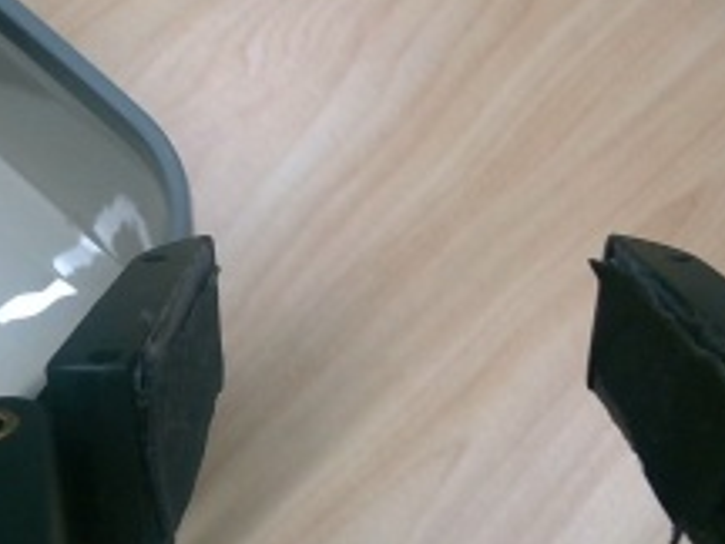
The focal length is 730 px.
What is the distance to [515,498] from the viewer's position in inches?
9.13

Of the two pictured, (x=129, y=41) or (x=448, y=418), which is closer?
(x=448, y=418)

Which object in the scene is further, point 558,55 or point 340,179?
point 558,55

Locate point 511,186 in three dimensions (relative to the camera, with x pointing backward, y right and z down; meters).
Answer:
(-0.278, 0.056, -0.032)

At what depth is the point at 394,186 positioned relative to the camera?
0.269 meters

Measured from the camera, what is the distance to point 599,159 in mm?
290

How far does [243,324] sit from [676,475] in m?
0.173

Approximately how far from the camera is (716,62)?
12.65 inches

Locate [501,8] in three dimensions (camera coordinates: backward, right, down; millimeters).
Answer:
(-311, 58, -110)

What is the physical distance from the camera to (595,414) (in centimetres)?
24.8

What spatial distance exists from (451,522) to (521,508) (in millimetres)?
24

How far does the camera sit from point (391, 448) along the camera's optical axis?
232mm

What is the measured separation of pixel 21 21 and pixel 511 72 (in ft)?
0.639

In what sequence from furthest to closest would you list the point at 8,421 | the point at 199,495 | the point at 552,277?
1. the point at 552,277
2. the point at 199,495
3. the point at 8,421

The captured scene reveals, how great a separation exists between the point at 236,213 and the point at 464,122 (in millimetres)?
96

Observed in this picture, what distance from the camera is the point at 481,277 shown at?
0.261 meters

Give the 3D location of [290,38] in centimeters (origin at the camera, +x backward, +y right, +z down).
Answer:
(-28.6, -2.8, -9.0)

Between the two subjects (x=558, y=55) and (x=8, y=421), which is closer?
(x=8, y=421)

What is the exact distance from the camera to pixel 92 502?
0.251ft

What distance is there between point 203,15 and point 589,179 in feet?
0.531

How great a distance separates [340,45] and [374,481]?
6.59 inches

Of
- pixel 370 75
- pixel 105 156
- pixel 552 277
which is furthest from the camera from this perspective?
pixel 370 75

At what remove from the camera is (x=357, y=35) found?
29.3cm
